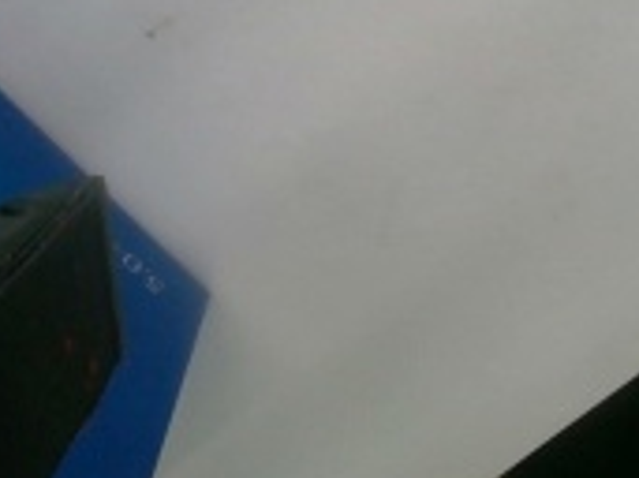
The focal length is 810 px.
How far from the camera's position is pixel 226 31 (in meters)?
0.30

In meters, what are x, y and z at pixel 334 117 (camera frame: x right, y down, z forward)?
(0.006, -0.048, 0.315)

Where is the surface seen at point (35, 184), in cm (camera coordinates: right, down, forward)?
(-9.8, -1.9, 29.0)

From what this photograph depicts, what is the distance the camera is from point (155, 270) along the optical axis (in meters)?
0.32

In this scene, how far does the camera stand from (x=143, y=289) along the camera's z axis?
30.1 centimetres

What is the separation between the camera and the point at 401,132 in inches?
12.46

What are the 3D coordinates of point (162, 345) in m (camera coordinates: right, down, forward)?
(-0.053, 0.036, 0.288)

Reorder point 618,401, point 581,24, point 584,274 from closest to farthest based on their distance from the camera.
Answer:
point 581,24 < point 584,274 < point 618,401

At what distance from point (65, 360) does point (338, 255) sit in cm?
24.5

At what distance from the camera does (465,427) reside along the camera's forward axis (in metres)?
0.36

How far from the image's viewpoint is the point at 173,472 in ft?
1.21

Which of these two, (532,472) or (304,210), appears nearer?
(304,210)

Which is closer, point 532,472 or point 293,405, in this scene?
point 293,405

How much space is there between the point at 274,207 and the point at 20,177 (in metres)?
0.10

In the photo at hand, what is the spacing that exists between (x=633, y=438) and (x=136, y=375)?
0.33 m

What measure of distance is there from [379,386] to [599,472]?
20.5 cm

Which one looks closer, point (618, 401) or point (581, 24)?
point (581, 24)

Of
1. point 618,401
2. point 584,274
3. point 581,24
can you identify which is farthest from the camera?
point 618,401

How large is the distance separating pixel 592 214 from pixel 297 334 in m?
0.13

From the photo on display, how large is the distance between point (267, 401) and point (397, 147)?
124 millimetres

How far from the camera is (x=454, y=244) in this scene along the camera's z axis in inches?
13.11

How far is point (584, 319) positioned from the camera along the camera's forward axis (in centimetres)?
34.5

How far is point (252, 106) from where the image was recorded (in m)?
0.31
